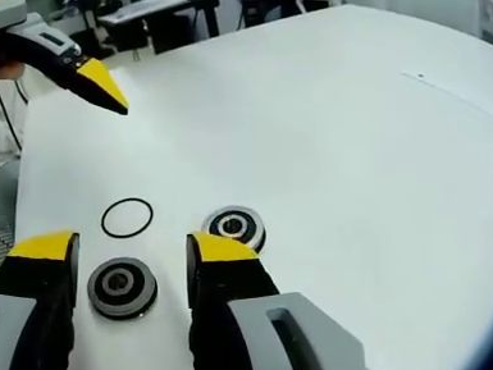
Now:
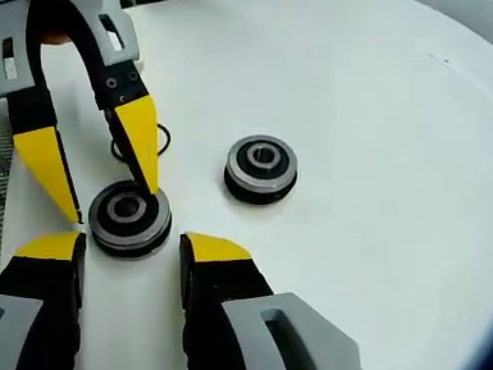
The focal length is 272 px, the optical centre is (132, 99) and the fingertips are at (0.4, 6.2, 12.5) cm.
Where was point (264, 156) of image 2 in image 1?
[233, 227]
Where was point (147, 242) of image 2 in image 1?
[138, 307]
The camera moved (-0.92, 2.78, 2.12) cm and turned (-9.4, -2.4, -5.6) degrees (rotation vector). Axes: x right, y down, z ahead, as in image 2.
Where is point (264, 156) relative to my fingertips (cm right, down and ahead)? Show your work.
Match in image 1: (233, 227)
Lens distortion: large, but it has little effect on this depth
With the camera's turn undone = (233, 227) rotated by (9.4, 2.4, 5.6) degrees = (229, 187)
Shift in x = 229 - 264 = -35 px
Pixels from centre = 229 - 132 = 97 px
Depth = (focal length × move right - pixels from centre × move ahead) / shift = (272 × (-0.92) - 97 × 2.12) / (-35) = (-250.24 - 205.64) / (-35) = -455.88 / (-35) = 13.0 cm
Right of the camera ≈ 7.0 cm
Down from the camera ≈ 3.1 cm
From the fingertips = (right, down, depth) - fingertips = (7.0, 3.1, 13.0) - (0.4, 6.2, 12.5) = (6.6, -3.1, 0.5) cm
Between the fingers? no
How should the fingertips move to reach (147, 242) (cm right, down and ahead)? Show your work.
Match in image 1: (138, 307)
Lens distortion: too large to triangulate
Depth by eye ≈ 11.5 cm
Right of the camera ≈ 0.7 cm
Down from the camera ≈ 6.7 cm
From the fingertips = (right, down, depth) - fingertips = (0.7, 6.7, 11.5) - (0.4, 6.2, 12.5) = (0.3, 0.5, -1.0) cm
Between the fingers? yes
